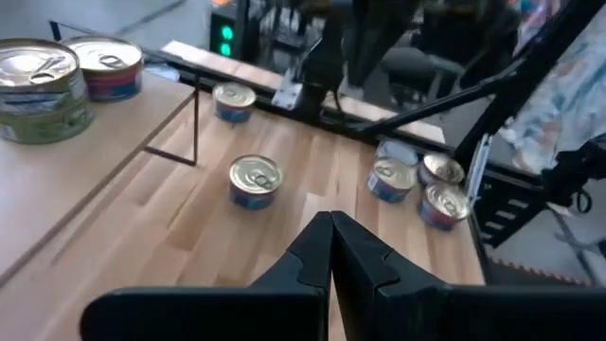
> If the photo were rotated 90 degrees clockwise, would the green albacore tuna can at (44, 114) appear above or below the blue-labelled can at (256, 173)?
1) above
2) below
1
> If a text caption were centered exactly between the blue-labelled can at (256, 173) and the green albacore tuna can at (44, 114), on which side of the caption would the blue-labelled can at (256, 173) be: left or right?
1) left
2) right
2
> To make the blue-labelled can at (256, 173) as far from the camera as the green albacore tuna can at (44, 114), which way would the blue-labelled can at (256, 173) need to move, away from the camera or toward the camera?
1) toward the camera
2) away from the camera
1
> With fake shallow focus locked on the nearest part of the scene, which of the green albacore tuna can at (44, 114) or the blue-labelled can at (256, 173) would look crisper?
1) the green albacore tuna can
2) the blue-labelled can
1
